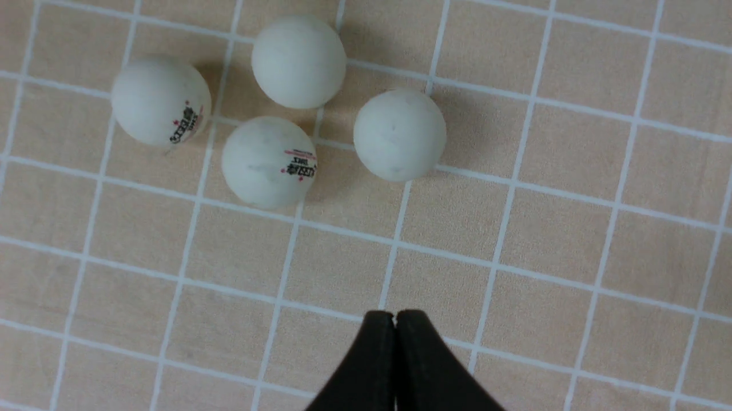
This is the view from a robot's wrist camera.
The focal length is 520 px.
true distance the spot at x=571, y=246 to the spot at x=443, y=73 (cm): 10.1
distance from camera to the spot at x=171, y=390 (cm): 25.4
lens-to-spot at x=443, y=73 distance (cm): 24.4
